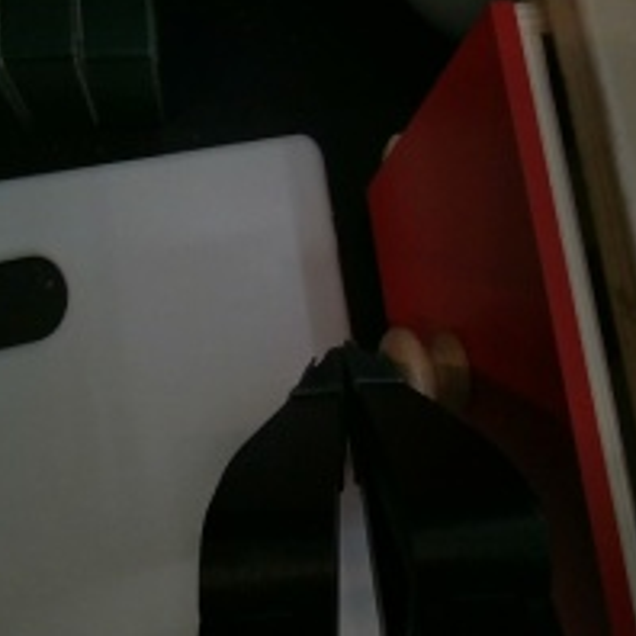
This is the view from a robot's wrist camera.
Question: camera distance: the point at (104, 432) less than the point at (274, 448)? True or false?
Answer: False

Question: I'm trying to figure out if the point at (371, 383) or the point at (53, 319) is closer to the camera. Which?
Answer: The point at (371, 383)

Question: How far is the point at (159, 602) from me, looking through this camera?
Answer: 17.1cm

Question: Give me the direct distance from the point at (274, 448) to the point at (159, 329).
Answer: 10.7cm

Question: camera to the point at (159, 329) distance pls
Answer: 18.4cm

